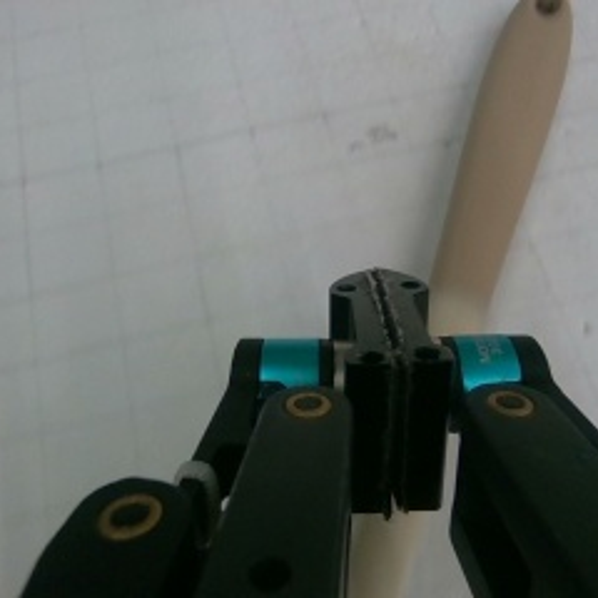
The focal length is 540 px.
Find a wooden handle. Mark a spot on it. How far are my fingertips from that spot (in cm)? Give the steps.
Where the fingertips would meet: pixel (361, 329), depth ≈ 11.2 cm
Wooden handle: pixel (522, 80), depth ≈ 17.2 cm
Ahead = object depth - fingertip depth = 17.2 - 11.2 = 6.0 cm
Right of the fingertips ≈ 5.6 cm
Down from the fingertips ≈ -7.6 cm
Distance = sqrt(ahead^2 + right^2 + down^2) = sqrt(6.0^2 + 5.6^2 + (-7.6)^2) = 11.2 cm
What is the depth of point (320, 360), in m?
0.080
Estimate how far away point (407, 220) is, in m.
0.159
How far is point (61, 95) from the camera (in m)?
0.177
